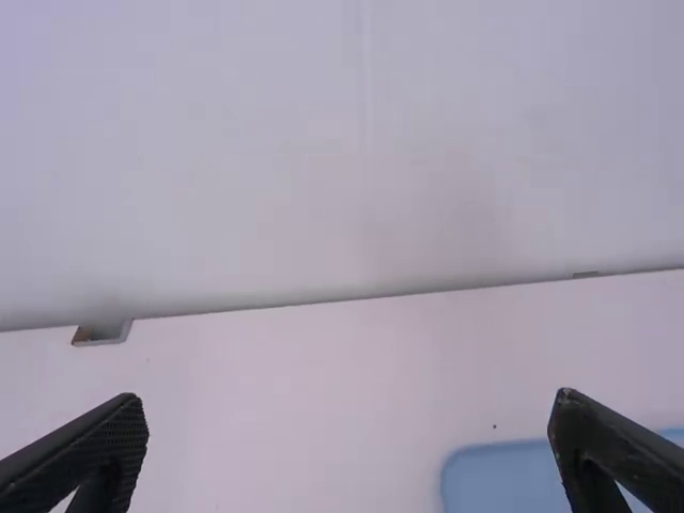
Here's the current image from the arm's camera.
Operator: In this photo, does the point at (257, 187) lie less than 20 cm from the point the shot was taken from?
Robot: no
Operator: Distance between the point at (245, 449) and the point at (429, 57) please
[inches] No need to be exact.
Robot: around 14 in
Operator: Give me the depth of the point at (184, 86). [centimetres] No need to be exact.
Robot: around 33 cm
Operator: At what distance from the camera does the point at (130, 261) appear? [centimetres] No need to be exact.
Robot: around 45 cm
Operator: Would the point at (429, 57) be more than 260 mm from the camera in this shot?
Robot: yes
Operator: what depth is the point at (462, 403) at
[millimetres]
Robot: around 391 mm
